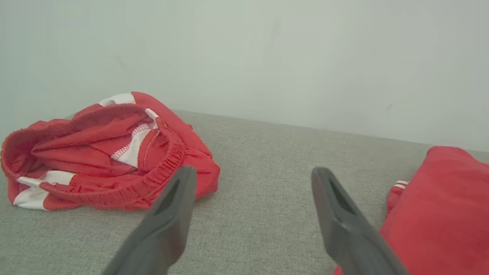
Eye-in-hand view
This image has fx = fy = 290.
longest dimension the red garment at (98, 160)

17.2 cm.

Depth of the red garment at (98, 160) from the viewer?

28.4 cm.

